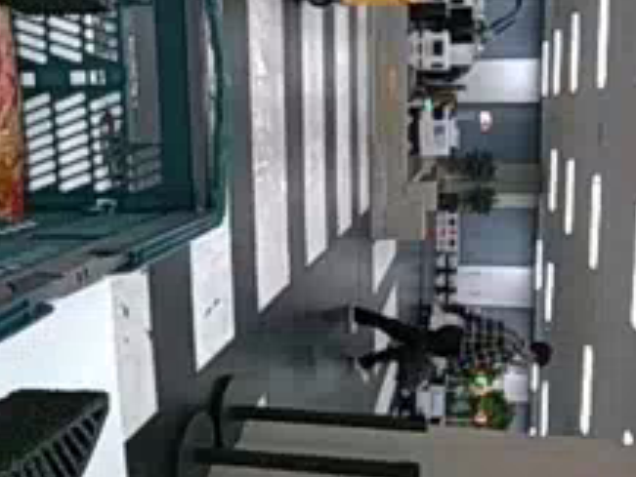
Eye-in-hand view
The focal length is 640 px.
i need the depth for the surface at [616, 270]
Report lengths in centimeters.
Approximately 693.5cm
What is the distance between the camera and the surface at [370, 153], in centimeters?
Approximately 641.7cm
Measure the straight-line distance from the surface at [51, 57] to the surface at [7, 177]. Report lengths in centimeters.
Approximately 9.6cm
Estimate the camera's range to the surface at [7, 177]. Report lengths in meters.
Approximately 0.386m
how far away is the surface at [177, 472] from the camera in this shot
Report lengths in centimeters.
Approximately 237.7cm
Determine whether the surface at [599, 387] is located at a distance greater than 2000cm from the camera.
No
